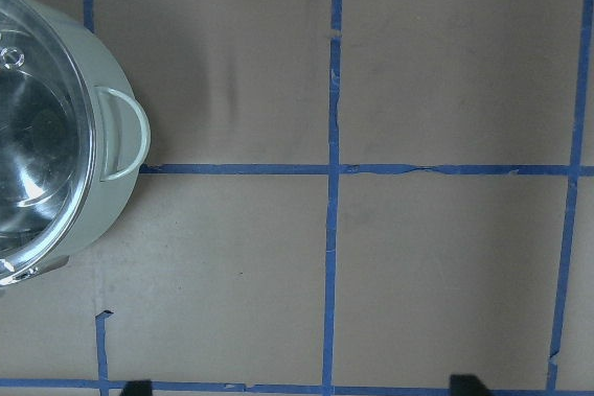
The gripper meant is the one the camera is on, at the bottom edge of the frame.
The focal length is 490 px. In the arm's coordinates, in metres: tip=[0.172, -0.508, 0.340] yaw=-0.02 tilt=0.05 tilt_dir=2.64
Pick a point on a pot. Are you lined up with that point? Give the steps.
Pot: at (99, 225)
Where the gripper would land: (289, 239)
Offset right in the picture ≈ -0.171 m
Offset up in the picture ≈ 0.027 m
Picture right, in the arm's axes = (cos(yaw), sin(yaw)) = (cos(-0.02), sin(-0.02)) = (1.000, -0.020)
Picture up, in the arm's axes = (-sin(yaw), cos(yaw)) = (0.020, 1.000)
Move = offset right × picture right + offset up × picture up = -0.171 × (1.000, -0.020) + 0.027 × (0.020, 1.000) = (-0.170, 0.030) m
Goal = tip + move = (0.172, -0.508) + (-0.170, 0.030) = (0.002, -0.478) m
Length of the move = √((-0.170)² + 0.030²) = 0.173 m
Lined up (within 0.02 m)? 0.173 ≥ 0.02, so no
